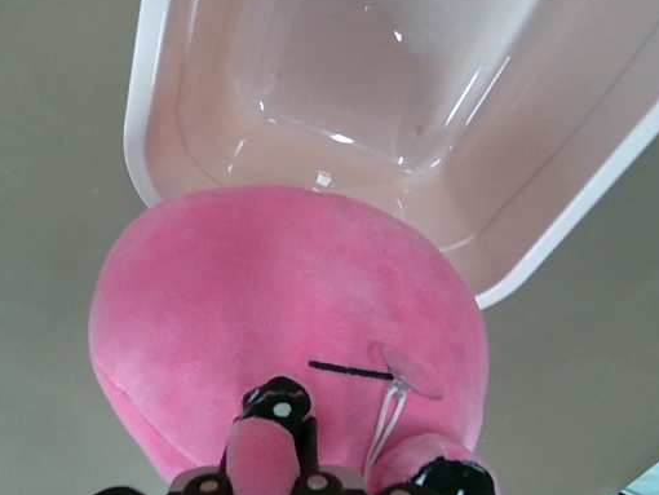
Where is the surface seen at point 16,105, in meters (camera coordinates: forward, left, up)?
(0.398, 0.256, 0.116)

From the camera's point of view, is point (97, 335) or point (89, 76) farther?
point (89, 76)

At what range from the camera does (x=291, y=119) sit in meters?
0.393

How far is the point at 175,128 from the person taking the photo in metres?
0.286

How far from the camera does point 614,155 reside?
0.812ft

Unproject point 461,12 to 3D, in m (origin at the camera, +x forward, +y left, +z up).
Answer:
(0.345, -0.089, 0.159)

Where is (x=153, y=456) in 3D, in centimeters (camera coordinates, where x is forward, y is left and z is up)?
(16.6, 6.0, -7.2)

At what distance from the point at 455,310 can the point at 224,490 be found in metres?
0.115

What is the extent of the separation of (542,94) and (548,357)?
314mm

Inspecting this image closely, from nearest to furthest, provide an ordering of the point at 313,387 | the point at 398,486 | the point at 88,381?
the point at 398,486, the point at 313,387, the point at 88,381

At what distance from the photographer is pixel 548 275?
479mm

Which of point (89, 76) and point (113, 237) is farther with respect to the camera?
point (113, 237)

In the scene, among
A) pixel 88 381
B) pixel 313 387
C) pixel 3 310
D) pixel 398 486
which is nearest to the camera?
pixel 398 486

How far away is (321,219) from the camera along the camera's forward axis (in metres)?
0.206

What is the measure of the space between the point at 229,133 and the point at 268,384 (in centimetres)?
28.2

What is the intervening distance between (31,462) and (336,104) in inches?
28.95

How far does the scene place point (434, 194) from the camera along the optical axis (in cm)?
40.7

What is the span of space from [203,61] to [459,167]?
21.1cm

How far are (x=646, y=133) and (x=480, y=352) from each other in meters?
0.139

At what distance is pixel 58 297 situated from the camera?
0.527 metres

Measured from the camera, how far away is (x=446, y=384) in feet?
0.578

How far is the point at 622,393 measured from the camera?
0.574 meters

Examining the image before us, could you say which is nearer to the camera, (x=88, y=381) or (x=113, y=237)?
(x=113, y=237)
